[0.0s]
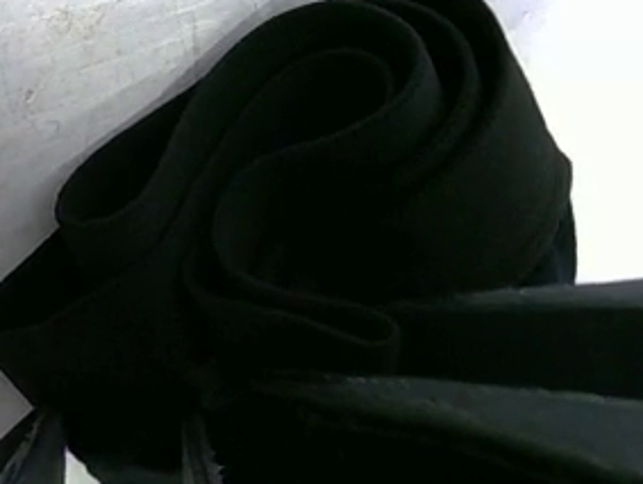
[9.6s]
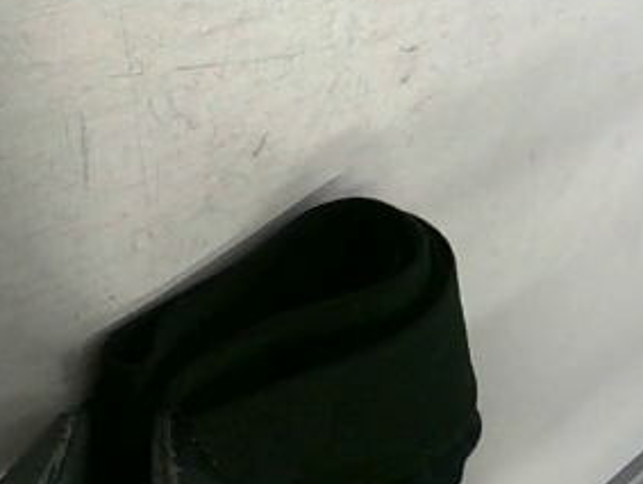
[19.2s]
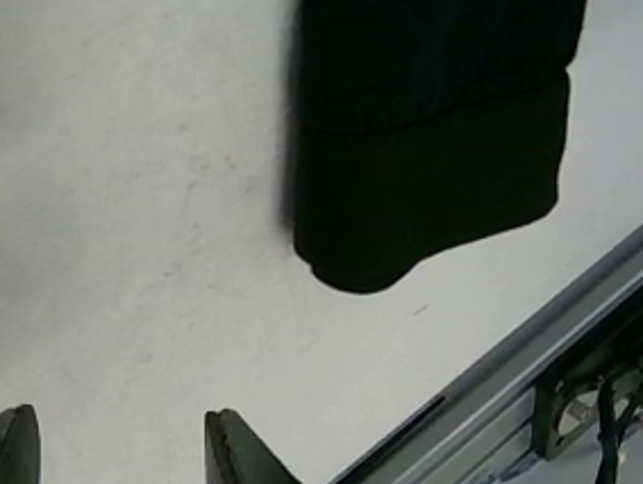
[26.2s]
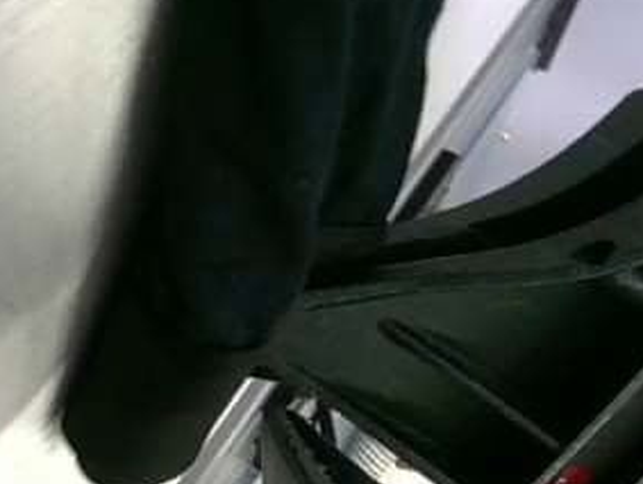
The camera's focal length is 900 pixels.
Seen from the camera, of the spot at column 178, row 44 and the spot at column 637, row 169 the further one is the spot at column 637, row 169.
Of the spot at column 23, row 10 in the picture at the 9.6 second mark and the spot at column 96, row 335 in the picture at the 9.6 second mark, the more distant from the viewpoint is the spot at column 96, row 335 in the picture at the 9.6 second mark.
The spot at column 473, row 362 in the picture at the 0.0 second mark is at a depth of 135 millimetres.
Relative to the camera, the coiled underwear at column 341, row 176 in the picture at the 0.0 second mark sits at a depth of 134 millimetres.
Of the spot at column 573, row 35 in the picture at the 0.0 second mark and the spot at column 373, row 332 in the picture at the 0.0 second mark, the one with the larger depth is the spot at column 573, row 35 in the picture at the 0.0 second mark.
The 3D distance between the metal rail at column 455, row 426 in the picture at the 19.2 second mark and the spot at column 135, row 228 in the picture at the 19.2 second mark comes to 225 millimetres.
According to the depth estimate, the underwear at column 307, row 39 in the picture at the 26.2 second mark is 141 millimetres from the camera.
